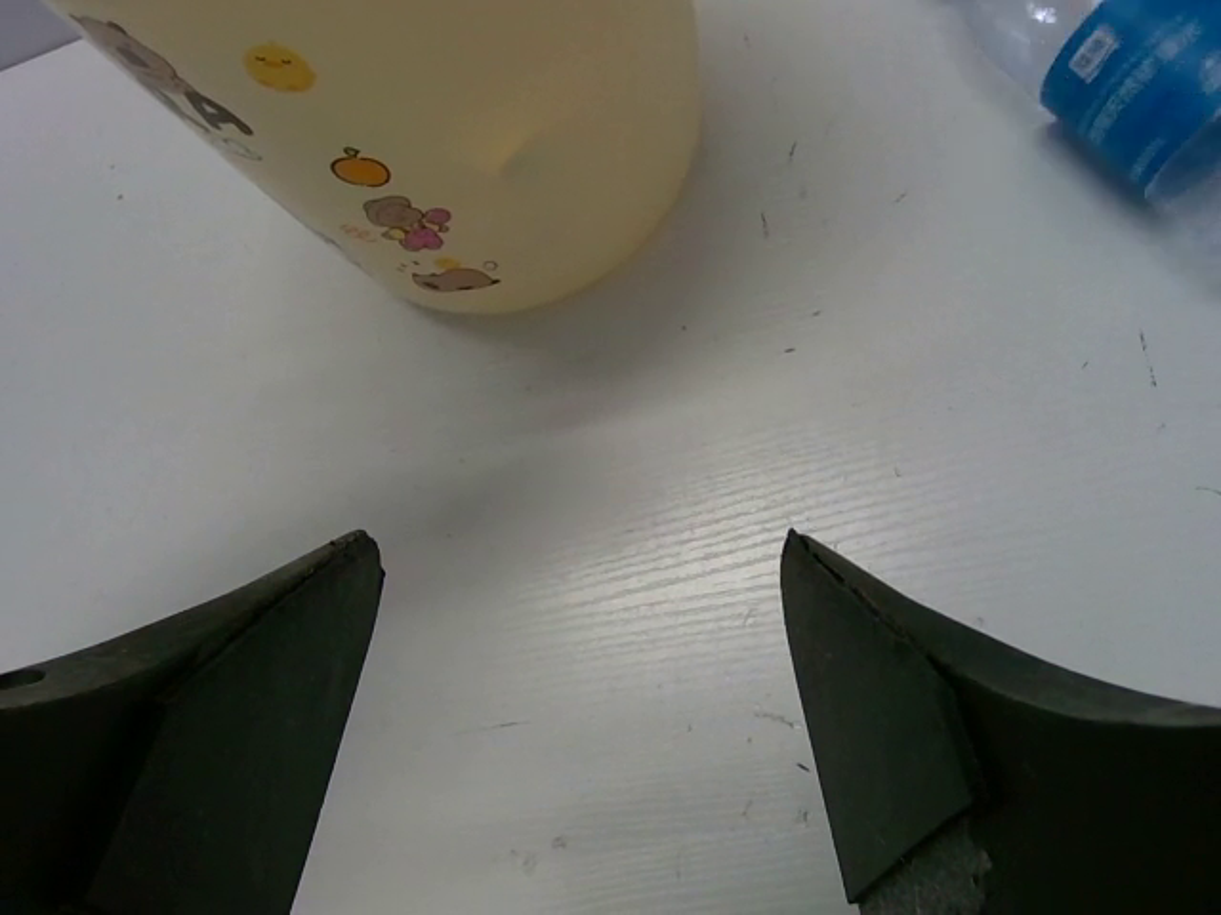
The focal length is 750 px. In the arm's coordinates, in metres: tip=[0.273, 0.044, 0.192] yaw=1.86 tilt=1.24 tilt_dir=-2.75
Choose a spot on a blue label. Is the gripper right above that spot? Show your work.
Blue label: at (1134, 81)
Where the gripper would land: (715, 647)
Offset right in the picture ~ 0.178 m
Offset up in the picture ~ 0.204 m
Picture right, in the arm's axes = (cos(yaw), sin(yaw)) = (cos(1.86), sin(1.86)) = (-0.285, 0.958)
Picture up, in the arm's axes = (-sin(yaw), cos(yaw)) = (-0.958, -0.285)
Move = offset right * picture right + offset up * picture up = 0.178 * (-0.285, 0.958) + 0.204 * (-0.958, -0.285) = (-0.246, 0.112) m
Target = tip + move = (0.273, 0.044) + (-0.246, 0.112) = (0.027, 0.156) m
Distance to move = sqrt((-0.246)**2 + 0.112**2) = 0.270 m
Lined up (within 0.02 m)? 0.270 >= 0.02, so no
